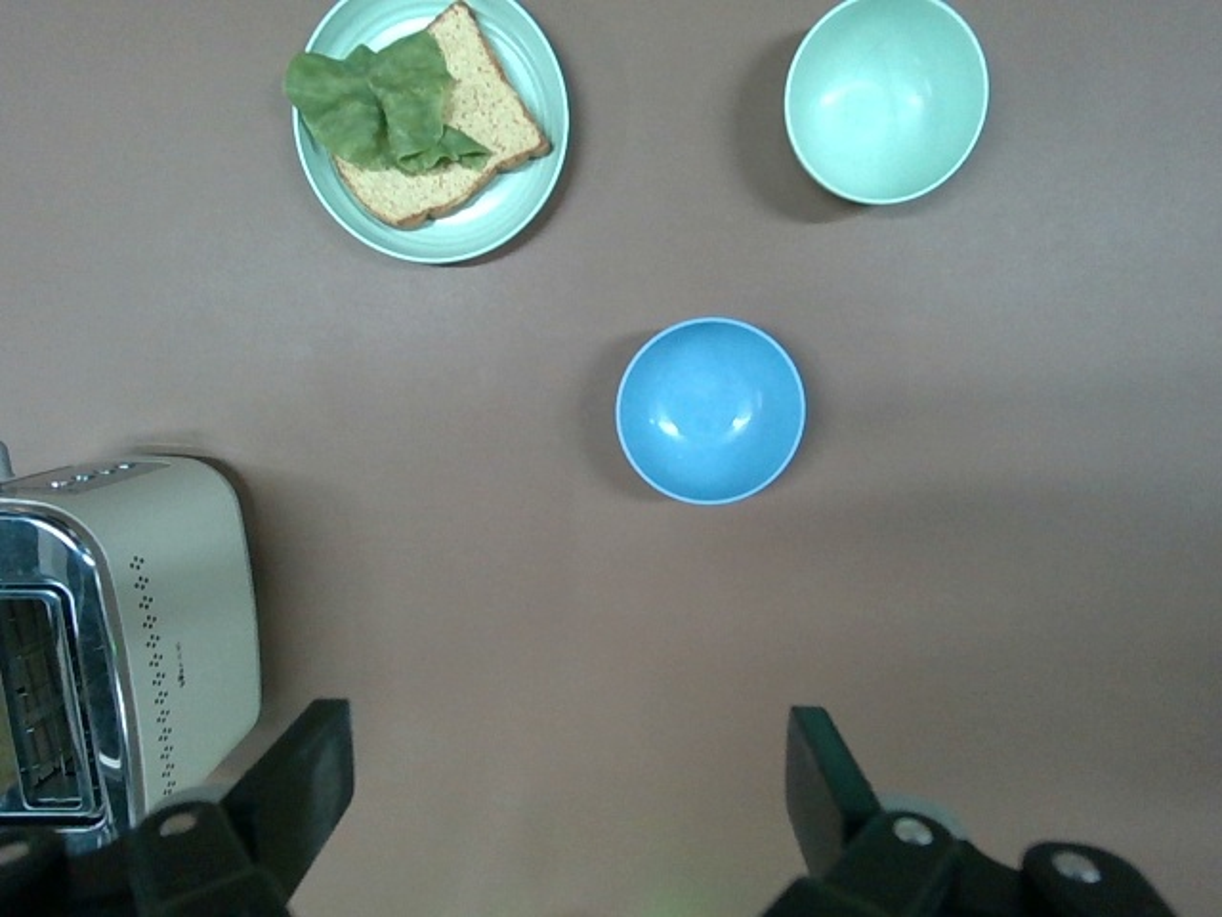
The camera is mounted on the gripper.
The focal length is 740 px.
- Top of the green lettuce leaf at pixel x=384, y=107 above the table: 40 mm
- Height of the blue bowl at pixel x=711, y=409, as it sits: 45 mm
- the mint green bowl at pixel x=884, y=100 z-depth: 535 mm
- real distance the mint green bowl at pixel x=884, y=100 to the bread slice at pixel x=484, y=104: 291 mm
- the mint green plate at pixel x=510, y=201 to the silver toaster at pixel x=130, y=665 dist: 405 mm
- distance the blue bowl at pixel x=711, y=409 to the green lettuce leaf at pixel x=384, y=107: 321 mm
